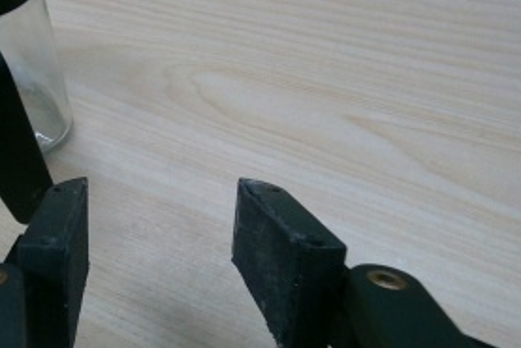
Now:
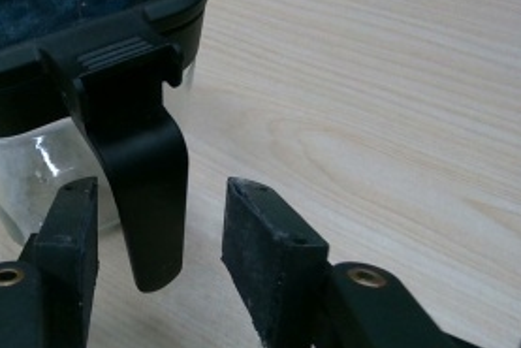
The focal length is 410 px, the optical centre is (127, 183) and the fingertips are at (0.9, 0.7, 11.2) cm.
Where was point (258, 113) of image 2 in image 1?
[155, 62]
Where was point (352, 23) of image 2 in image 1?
out of view
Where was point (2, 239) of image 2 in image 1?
out of view
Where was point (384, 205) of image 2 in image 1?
[270, 130]
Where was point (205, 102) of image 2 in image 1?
[105, 58]
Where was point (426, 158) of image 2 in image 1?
[311, 84]
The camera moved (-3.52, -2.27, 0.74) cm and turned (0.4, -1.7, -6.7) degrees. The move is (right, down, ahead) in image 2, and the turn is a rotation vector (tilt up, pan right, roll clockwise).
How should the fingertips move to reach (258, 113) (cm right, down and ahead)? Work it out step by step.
Match in image 1: (155, 62)
Lens distortion: small
Without the rotation = (155, 62) rotated by (-0.4, 1.7, 6.7) degrees = (181, 70)
Shift in x = 181 − 258 = -77 px
Pixels from centre = 181 − 127 = 54 px
Depth = (focal length × move right − pixels from centre × move ahead) ÷ shift = (410 × (-3.52) − 54 × 0.74) ÷ (-77) = (-1443.2 − 39.96) ÷ (-77) = -1483.16 ÷ (-77) = 19.3 cm
Right of the camera = (x − centre x) × depth ÷ focal length = (258 − 127) × 19.3 ÷ 410 = 6.2 cm
Down from the camera = (y − centre y) × depth ÷ focal length = (113 − 183) × 19.3 ÷ 410 = -3.3 cm
From the fingertips = (right, down, depth) − fingertips = (6.2, -3.3, 19.3) − (0.9, 0.7, 11.2) = (5.3, -4.0, 8.1) cm
Between the fingers? no
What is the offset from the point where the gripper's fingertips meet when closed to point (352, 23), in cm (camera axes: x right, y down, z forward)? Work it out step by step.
Match in image 1: out of view, so can't triangulate
Depth by eye ≈ 23.2 cm
Right of the camera ≈ 12.9 cm
Down from the camera ≈ -9.2 cm
From the fingertips = (right, down, depth) − fingertips = (12.9, -9.2, 23.2) − (0.9, 0.7, 11.2) = (12.0, -9.9, 12.0) cm
Between the fingers? no
